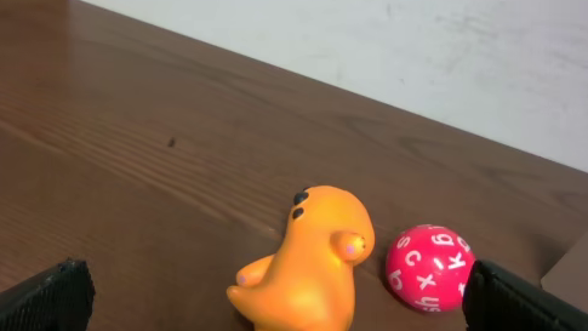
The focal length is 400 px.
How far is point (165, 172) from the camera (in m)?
0.370
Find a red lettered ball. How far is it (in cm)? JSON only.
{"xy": [432, 258], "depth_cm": 28.2}
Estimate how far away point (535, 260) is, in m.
0.384
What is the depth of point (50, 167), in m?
0.343
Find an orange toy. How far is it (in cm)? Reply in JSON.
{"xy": [295, 292], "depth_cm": 22.1}
